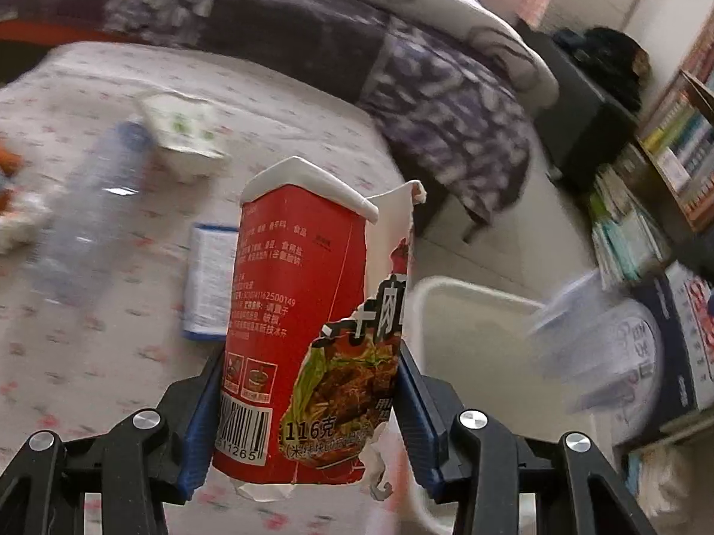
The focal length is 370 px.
Q: Tell me how wide the red noodle cup is. Answer in m. Number only.
A: 0.047
